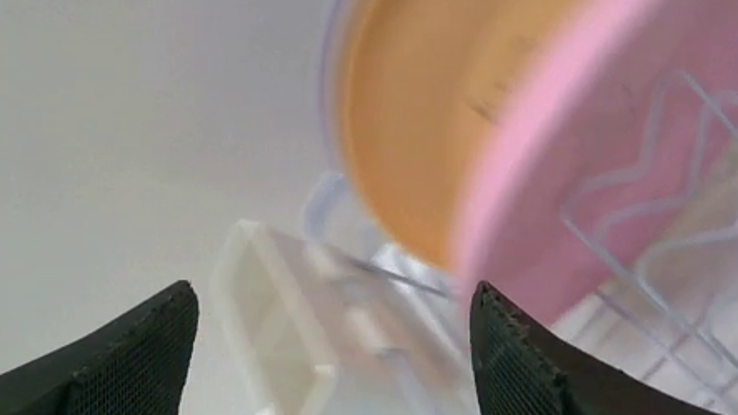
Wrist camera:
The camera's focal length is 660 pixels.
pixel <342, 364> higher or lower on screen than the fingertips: Lower
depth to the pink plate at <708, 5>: 22.6 cm
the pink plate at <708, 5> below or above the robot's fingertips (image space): Above
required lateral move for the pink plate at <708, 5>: Right
